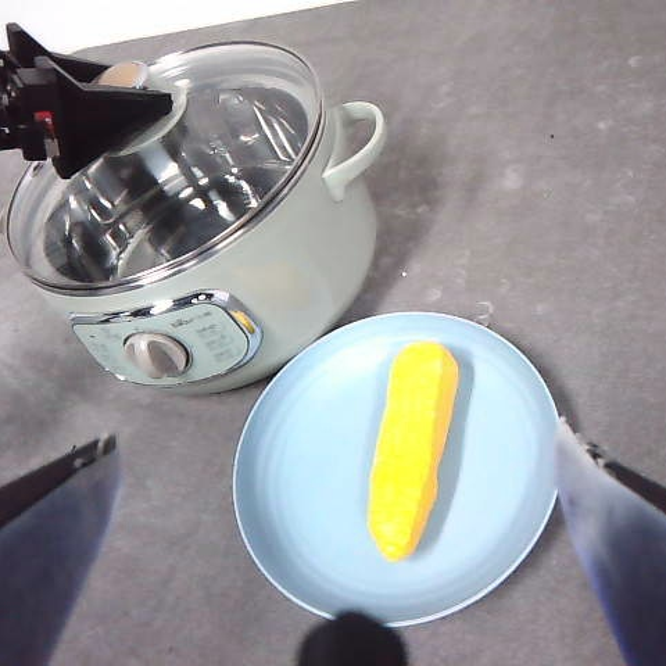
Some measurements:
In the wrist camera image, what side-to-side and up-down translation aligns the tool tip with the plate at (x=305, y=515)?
Left by 2.2 cm / down by 17.2 cm

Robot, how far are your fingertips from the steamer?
About 27.3 cm

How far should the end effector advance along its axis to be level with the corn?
About 19.1 cm

